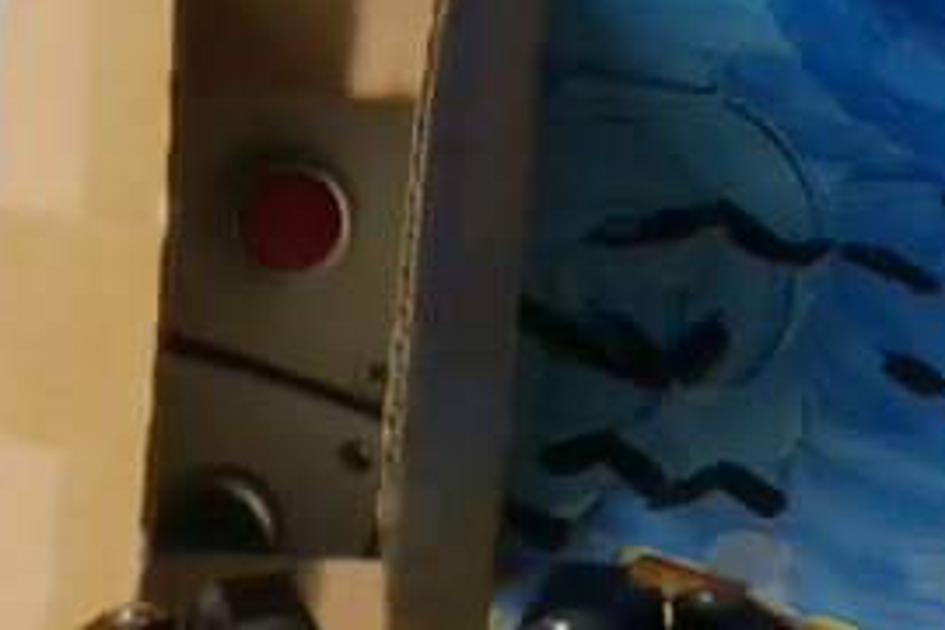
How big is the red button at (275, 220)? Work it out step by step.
Actual size ≈ 2.4 cm
Endpoints: (239, 220), (344, 220)
Size in the image = 344 − 239 = 105 px
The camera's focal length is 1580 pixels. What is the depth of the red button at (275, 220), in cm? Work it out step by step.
Depth = focal length × actual size ÷ size in the image = 1580 × 2.4 ÷ 105 = 36.1 cm
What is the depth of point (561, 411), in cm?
45.2
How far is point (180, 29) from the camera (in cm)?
29.0
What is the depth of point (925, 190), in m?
0.448
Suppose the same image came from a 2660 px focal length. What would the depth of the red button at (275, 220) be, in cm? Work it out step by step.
Depth = focal length × actual size ÷ size in the image = 2660 × 2.4 ÷ 105 = 60.8 cm
